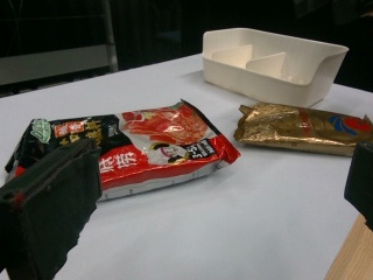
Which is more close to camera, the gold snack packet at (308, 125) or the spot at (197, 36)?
the gold snack packet at (308, 125)
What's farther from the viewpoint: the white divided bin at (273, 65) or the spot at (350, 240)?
the white divided bin at (273, 65)
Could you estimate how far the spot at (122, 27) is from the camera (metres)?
2.327 metres
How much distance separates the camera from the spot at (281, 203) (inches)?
9.4 inches
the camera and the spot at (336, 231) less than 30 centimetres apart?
yes
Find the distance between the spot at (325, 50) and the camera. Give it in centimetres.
43.5 centimetres
